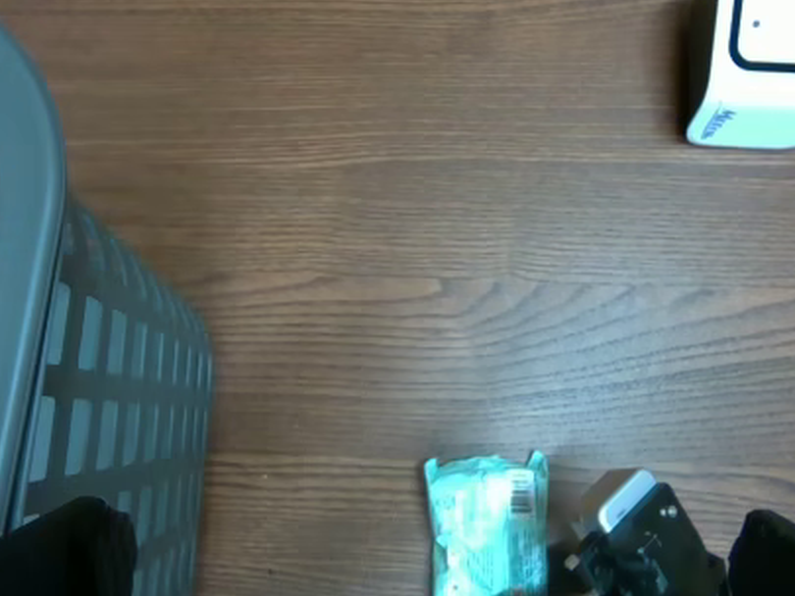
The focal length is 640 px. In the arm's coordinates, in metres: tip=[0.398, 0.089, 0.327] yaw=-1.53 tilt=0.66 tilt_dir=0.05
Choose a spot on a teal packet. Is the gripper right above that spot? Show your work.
Teal packet: at (487, 489)
Where the gripper would land: (428, 464)
Error right in the image ~ 0.037 m
Error up in the image ~ -0.014 m
Image right, in the arm's axes = (cos(yaw), sin(yaw)) = (cos(-1.53), sin(-1.53)) = (0.041, -0.999)
Image up, in the arm's axes = (-sin(yaw), cos(yaw)) = (0.999, 0.041)
Move = error right * image right + error up * image up = 0.037 * (0.041, -0.999) + (-0.014) * (0.999, 0.041) = (-0.012, -0.038) m
Goal = tip + move = (0.398, 0.089) + (-0.012, -0.038) = (0.386, 0.051) m
Length of the move = sqrt((-0.012)**2 + (-0.038)**2) = 0.040 m
Lined up (within 0.02 m)? 0.040 >= 0.02, so no
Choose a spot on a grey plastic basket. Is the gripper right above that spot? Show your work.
Grey plastic basket: at (2, 351)
Where the gripper would land: (428, 464)
Error right in the image ~ -0.101 m
Error up in the image ~ 0.035 m
Image right, in the arm's axes = (cos(yaw), sin(yaw)) = (cos(-1.53), sin(-1.53)) = (0.041, -0.999)
Image up, in the arm's axes = (-sin(yaw), cos(yaw)) = (0.999, 0.041)
Move = error right * image right + error up * image up = -0.101 * (0.041, -0.999) + 0.035 * (0.999, 0.041) = (0.031, 0.102) m
Goal = tip + move = (0.398, 0.089) + (0.031, 0.102) = (0.429, 0.191) m
Length of the move = sqrt(0.031**2 + 0.102**2) = 0.107 m
Lined up (within 0.02 m)? 0.107 >= 0.02, so no
